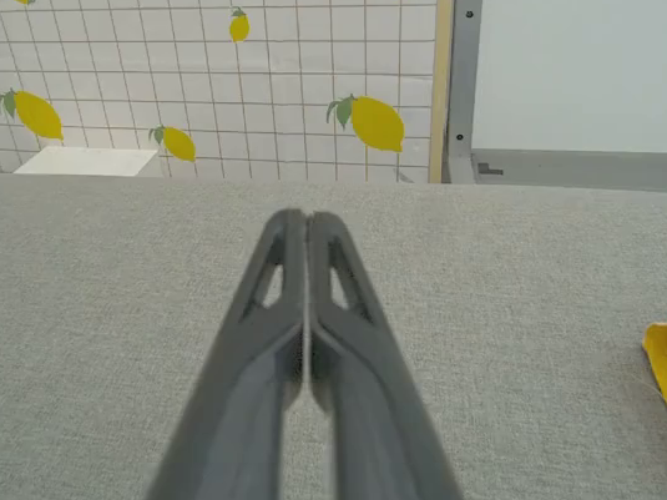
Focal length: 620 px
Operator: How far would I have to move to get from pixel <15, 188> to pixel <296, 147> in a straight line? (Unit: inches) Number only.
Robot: 21.8
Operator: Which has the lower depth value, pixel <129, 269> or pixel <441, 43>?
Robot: pixel <129, 269>
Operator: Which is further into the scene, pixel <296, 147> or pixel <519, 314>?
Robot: pixel <296, 147>
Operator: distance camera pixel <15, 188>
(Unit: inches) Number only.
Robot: 18.7
